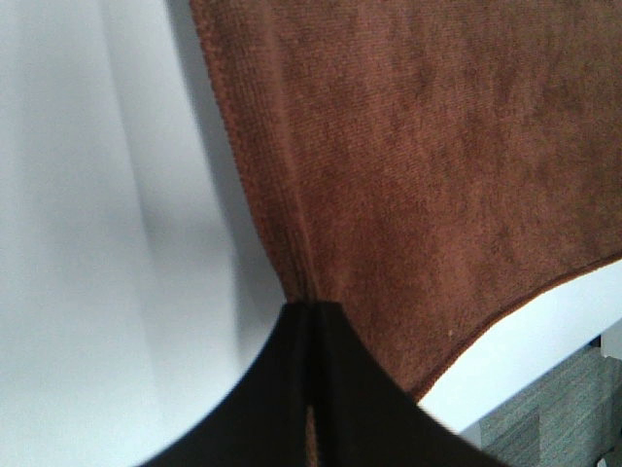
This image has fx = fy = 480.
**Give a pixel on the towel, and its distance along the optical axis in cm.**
(437, 166), 19.2 cm

